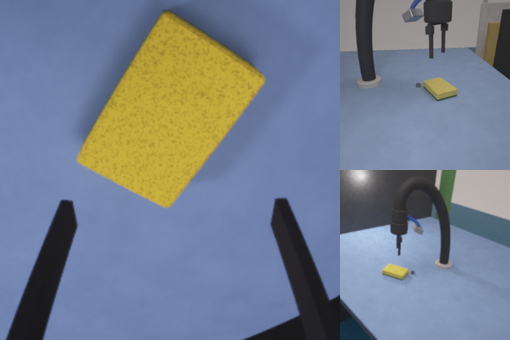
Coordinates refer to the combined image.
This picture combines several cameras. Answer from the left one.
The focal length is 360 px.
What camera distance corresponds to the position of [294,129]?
0.246 metres

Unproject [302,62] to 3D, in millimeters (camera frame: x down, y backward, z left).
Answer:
(-70, -221, -88)

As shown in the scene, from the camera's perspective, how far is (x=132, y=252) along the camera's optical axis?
30.2 centimetres

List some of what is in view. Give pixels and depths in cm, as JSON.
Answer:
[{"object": "sponge", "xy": [169, 111], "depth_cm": 20.9}]

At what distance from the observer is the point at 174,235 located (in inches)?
11.52

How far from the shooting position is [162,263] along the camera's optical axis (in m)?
0.310

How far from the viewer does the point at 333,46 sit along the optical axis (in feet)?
0.705

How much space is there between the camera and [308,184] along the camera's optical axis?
270 millimetres

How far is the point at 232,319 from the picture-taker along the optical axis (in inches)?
14.04

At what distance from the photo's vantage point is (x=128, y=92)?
0.664ft
